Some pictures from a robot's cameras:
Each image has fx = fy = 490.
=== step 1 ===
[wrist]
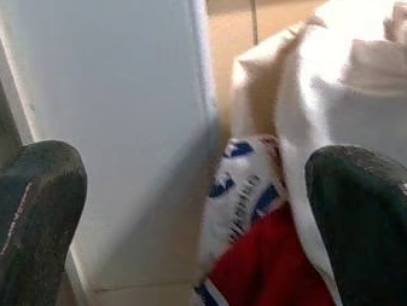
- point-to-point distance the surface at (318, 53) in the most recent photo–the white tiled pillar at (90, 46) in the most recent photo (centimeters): 14
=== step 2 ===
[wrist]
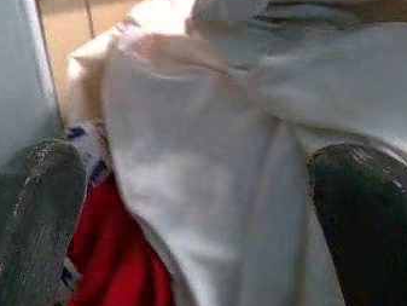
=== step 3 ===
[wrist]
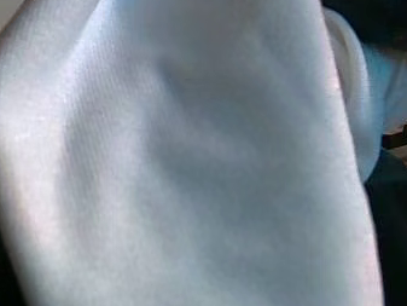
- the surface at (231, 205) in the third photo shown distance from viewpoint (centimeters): 6
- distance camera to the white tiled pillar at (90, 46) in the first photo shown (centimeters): 32
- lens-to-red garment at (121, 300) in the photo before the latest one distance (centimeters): 27
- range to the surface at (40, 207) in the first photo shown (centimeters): 7
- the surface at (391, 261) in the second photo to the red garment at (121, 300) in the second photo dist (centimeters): 21
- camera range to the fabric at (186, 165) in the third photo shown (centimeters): 6
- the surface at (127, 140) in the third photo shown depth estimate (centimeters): 6
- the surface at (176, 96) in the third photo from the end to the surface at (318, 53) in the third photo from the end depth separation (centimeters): 5
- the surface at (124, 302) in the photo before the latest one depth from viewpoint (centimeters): 27
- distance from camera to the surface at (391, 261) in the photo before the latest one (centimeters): 8
